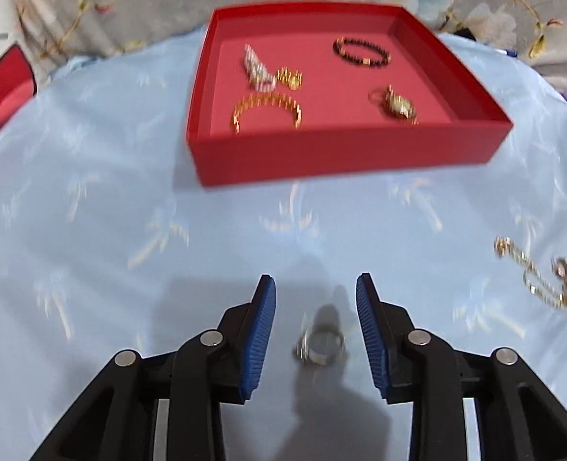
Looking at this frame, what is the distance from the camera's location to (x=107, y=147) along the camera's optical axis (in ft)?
0.74

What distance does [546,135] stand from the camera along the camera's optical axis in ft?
0.83

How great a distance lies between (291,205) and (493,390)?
0.15 metres

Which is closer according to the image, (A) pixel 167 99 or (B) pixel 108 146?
(B) pixel 108 146

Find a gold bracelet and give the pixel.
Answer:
(266, 111)

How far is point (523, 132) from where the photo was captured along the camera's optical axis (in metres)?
0.24

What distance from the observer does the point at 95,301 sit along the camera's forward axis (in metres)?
0.15

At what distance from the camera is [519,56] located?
0.36m

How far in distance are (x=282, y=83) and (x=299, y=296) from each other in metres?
0.21

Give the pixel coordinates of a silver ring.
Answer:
(319,345)

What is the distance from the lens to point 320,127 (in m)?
0.16

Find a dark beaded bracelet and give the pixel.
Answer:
(360, 53)

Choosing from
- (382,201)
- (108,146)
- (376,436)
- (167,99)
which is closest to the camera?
(376,436)

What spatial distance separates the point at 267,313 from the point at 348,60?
289 millimetres

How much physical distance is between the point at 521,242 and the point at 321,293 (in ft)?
0.51

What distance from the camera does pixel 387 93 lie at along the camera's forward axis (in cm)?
24.0

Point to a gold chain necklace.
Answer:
[536, 277]

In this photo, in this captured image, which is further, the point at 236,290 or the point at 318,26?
the point at 318,26

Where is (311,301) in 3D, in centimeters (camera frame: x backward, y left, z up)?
(-15.1, -1.4, -3.7)

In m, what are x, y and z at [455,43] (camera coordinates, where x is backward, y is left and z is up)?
(-0.340, -0.267, 0.292)

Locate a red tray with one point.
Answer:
[348, 152]

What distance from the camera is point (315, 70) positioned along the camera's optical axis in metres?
0.27
